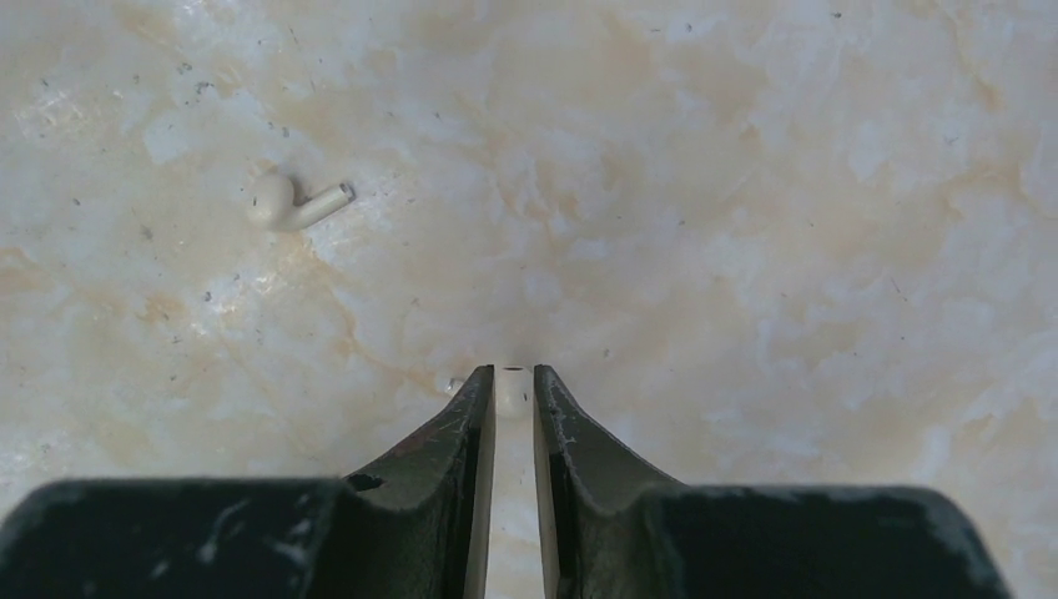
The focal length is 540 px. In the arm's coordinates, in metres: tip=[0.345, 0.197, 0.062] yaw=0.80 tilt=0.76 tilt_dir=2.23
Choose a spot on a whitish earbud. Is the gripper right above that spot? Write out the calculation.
Whitish earbud: pixel (273, 212)
Spot straight below the gripper: (499, 346)
Error right in the picture ≈ -0.071 m
Error up in the picture ≈ 0.045 m
Picture right, in the arm's axes = (cos(yaw), sin(yaw)) = (cos(0.80), sin(0.80)) = (0.697, 0.717)
Picture up, in the arm's axes = (-sin(yaw), cos(yaw)) = (-0.717, 0.697)
Move = error right * picture right + error up * picture up = -0.071 * (0.697, 0.717) + 0.045 * (-0.717, 0.697) = (-0.082, -0.020) m
Goal = tip + move = (0.345, 0.197) + (-0.082, -0.020) = (0.263, 0.177) m
Distance to move = sqrt((-0.082)^2 + (-0.020)^2) = 0.084 m
Lined up (within 0.02 m)? 0.084 >= 0.02, so no
